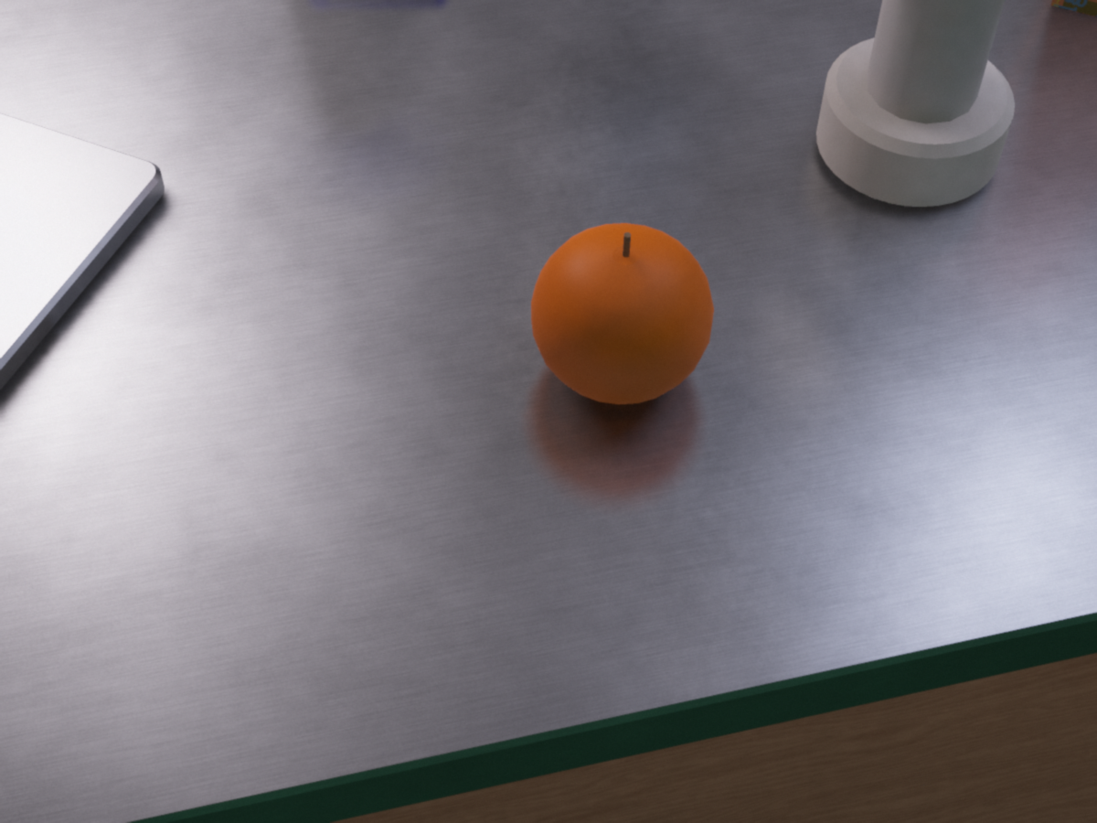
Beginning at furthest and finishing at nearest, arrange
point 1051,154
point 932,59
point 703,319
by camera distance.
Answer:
1. point 1051,154
2. point 932,59
3. point 703,319

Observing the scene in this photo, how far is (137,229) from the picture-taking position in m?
0.66

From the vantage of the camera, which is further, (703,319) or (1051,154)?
(1051,154)

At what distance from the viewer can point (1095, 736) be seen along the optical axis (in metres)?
1.44

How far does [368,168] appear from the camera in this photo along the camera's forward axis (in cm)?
68.1

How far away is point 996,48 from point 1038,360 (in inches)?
7.44

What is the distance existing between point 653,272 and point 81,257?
23.2 centimetres

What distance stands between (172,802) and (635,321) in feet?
0.73

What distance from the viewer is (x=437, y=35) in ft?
2.42

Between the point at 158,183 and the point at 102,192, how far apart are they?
0.02m

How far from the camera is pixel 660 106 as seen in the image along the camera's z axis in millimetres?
707

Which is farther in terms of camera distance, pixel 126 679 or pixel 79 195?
pixel 79 195

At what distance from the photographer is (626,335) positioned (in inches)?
21.95

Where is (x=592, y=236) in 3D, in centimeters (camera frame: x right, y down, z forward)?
(1.6, -6.3, 57.5)

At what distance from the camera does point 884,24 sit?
633 millimetres

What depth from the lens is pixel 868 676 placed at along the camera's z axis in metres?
0.54

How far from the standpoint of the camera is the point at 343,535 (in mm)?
565

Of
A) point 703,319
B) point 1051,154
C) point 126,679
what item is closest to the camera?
point 126,679

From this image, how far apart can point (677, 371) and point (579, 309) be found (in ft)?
0.14

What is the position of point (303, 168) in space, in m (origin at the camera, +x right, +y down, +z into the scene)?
(-0.105, -0.104, 0.681)

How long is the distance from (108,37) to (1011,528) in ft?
1.49

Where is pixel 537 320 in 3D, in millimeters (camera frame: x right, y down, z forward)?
(-4, -33, 578)

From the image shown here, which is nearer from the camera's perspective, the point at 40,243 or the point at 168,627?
the point at 168,627
